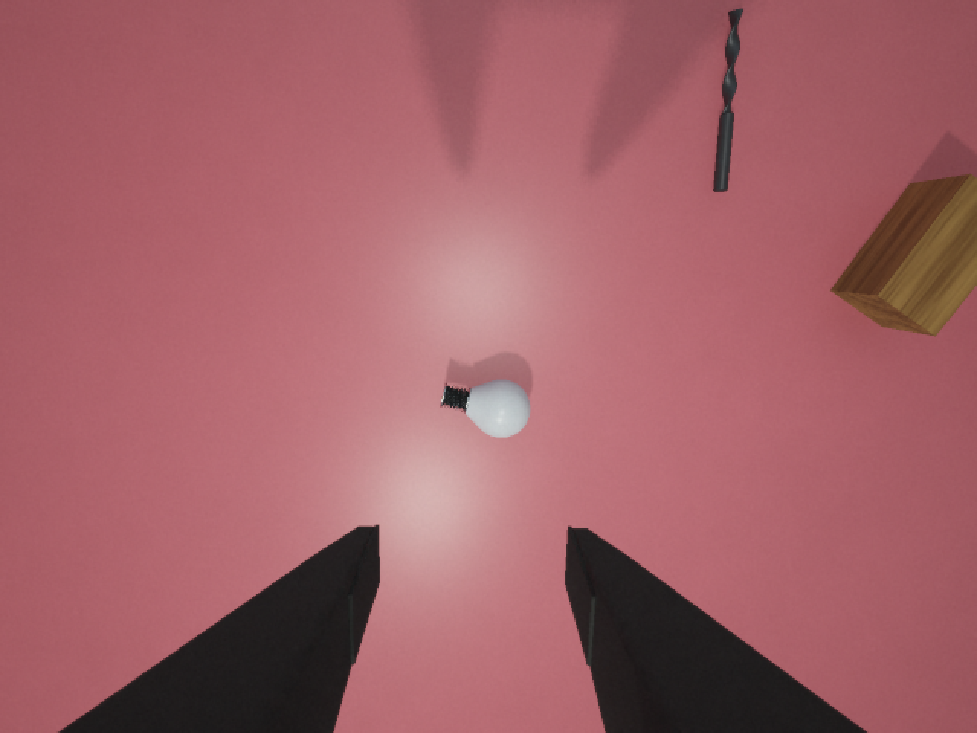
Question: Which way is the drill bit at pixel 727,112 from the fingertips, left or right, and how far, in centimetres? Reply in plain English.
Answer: The left/right gap between the gripper fingers and the drill bit at pixel 727,112 measures 12.5 cm right.

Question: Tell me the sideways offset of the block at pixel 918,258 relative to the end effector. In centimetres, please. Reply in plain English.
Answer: The TCP must translate sideways to align with the block at pixel 918,258, by 21.1 cm right.

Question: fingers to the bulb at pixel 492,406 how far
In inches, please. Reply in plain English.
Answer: The gap from the gripper tips to the bulb at pixel 492,406 is around 5.3 in.

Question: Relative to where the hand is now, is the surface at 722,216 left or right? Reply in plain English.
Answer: To reach the surface at 722,216, the hand has to go right.

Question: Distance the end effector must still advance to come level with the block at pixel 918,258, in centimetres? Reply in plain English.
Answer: To be level with the block at pixel 918,258, the gripper must still advance 12.9 cm.

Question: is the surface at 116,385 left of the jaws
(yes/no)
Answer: yes

